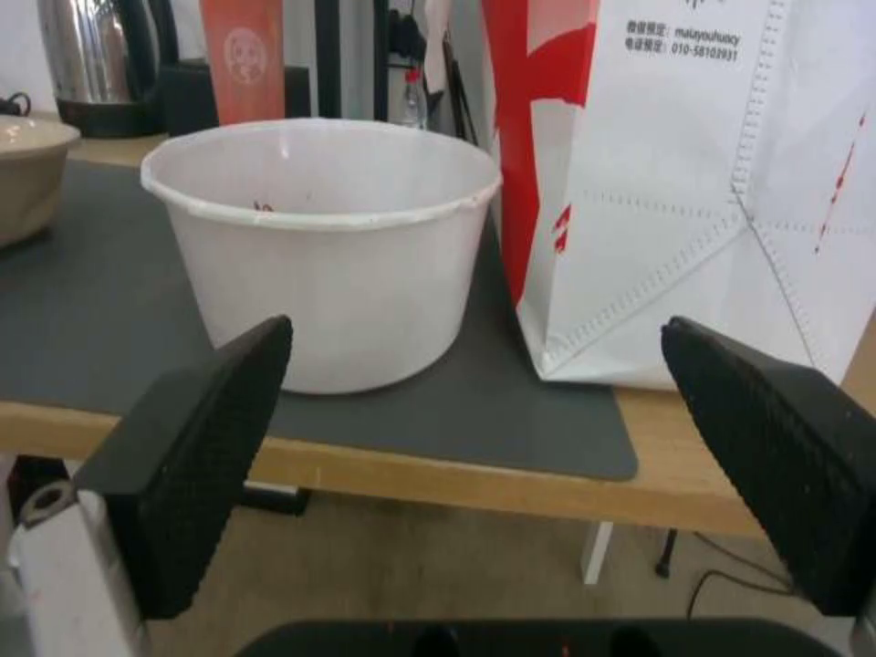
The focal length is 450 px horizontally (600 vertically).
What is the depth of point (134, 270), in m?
0.38
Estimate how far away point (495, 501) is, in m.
0.24
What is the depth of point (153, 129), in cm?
77.4
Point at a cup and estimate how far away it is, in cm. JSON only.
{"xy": [245, 28], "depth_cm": 42.0}
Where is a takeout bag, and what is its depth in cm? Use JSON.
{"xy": [683, 144], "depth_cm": 24.2}
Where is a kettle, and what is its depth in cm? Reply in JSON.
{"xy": [108, 46], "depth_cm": 69.9}
